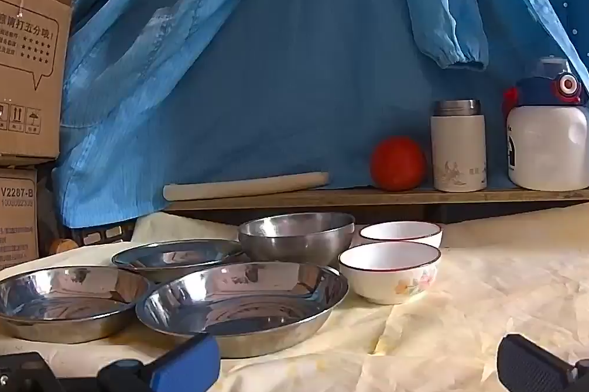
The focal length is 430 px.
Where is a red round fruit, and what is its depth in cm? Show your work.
Position in the image: (399, 162)
Opposite edges: (369, 163), (427, 163)
Span in the image = 427 - 369 = 58 px
True span ≈ 7.1 cm
Distance from the camera = focal length × true span / span in the image = 430 × 7.1 / 58 = 52.6 cm
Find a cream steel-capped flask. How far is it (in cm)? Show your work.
Position in the image: (459, 148)
Opposite edges: (456, 100), (460, 192)
Span in the image = √((460 - 456)² + (192 - 100)²) = 92 px
True span ≈ 10.8 cm
Distance from the camera = focal length × true span / span in the image = 430 × 10.8 / 92 = 50.5 cm
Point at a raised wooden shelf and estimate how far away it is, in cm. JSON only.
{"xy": [412, 196], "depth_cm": 51.4}
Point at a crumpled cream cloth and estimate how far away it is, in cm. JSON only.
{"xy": [558, 295], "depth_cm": 33.0}
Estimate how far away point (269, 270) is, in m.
0.37
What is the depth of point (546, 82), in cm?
43.4
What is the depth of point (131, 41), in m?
0.45
